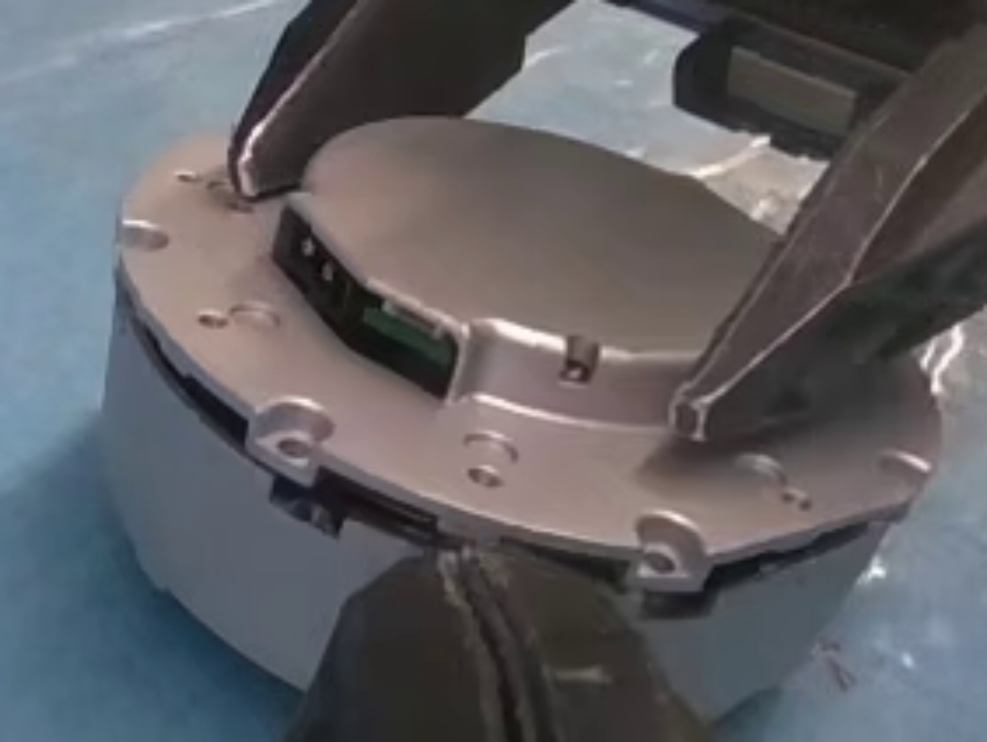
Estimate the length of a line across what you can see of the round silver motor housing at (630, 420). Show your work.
True size ~ 8.7 cm
Edge pixels: (109, 381), (936, 444)
Size in pixels = sqrt((936 - 109)**2 + (444 - 381)**2) = 829 px
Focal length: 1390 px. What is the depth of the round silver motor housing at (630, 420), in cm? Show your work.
Distance from the camera = focal length * true size / size in pixels = 1390 * 8.7 / 829 = 14.6 cm
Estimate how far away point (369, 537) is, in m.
0.126
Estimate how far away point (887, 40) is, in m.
0.167
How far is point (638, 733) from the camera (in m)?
0.071
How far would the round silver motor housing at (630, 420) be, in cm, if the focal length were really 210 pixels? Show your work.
Distance from the camera = focal length * true size / size in pixels = 210 * 8.7 / 829 = 2.2 cm
